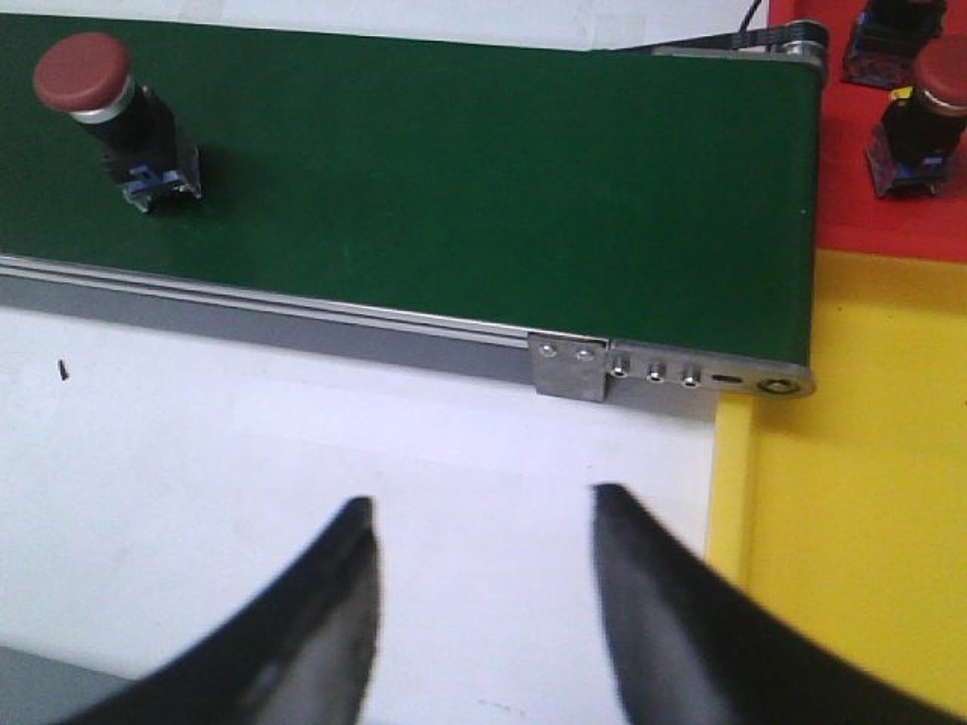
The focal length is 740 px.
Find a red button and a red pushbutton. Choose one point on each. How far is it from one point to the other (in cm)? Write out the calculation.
Red button: pixel (942, 61), depth ≈ 31.4 cm
Red pushbutton: pixel (82, 74), depth ≈ 28.7 cm
Difference in the image plane ≈ 34.8 cm
Depth difference = 31.4 − 28.7 = 2.7 cm
Total distance = √(difference in the image plane² + depth difference²) = √(34.8² + 2.7²) = 34.9 cm
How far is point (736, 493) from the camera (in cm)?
31.4
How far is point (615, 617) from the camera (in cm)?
10.0
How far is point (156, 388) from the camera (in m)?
0.398
